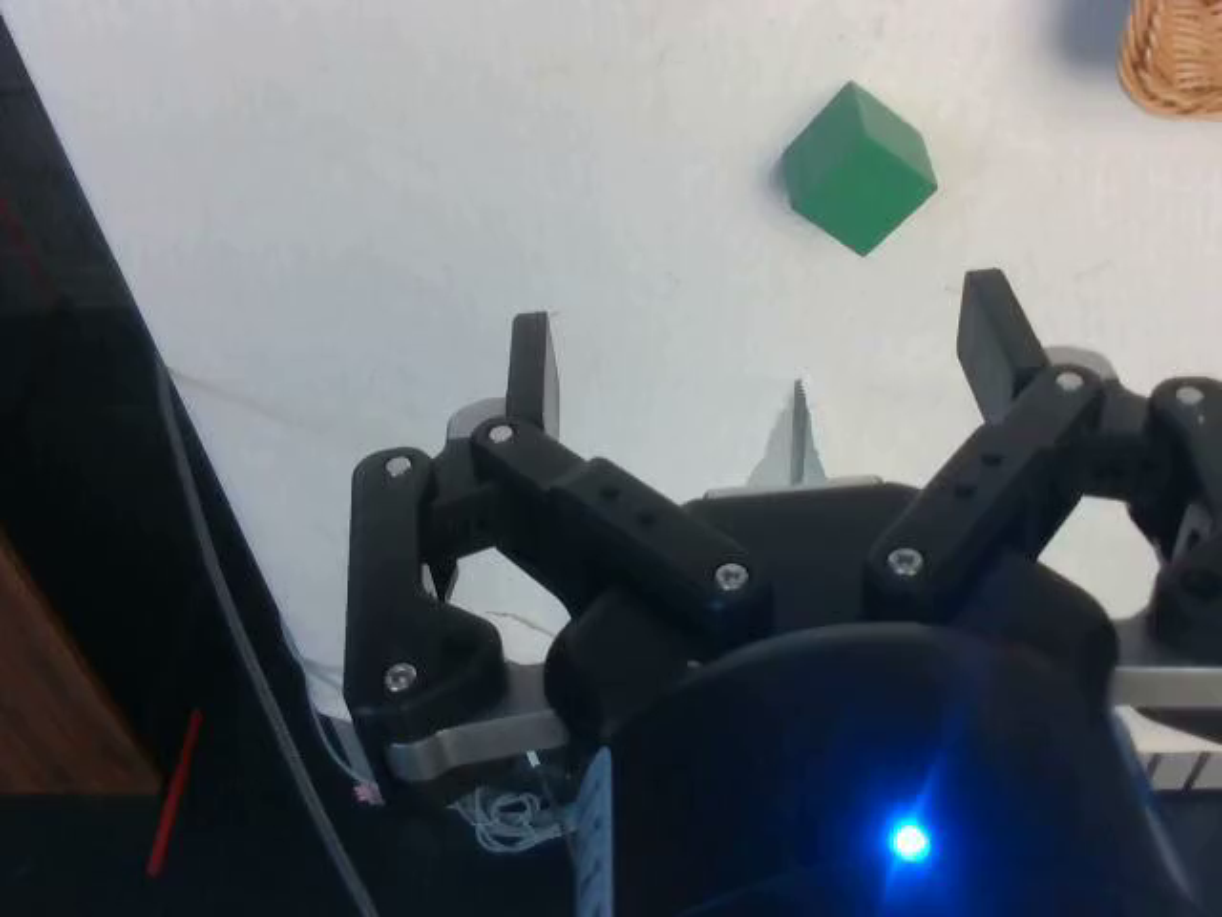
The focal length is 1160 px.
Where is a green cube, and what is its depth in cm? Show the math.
Location: (860, 170)
Edges: (813, 220), (903, 122)
Size in the image = √((903 - 813)² + (220 - 122)²) = 133 px
True size ≈ 6.3 cm
Depth = focal length · true size / size in the image = 1160 · 6.3 / 133 = 54.9 cm
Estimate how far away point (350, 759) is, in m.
1.03
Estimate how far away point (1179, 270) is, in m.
0.64
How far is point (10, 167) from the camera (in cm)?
141.4
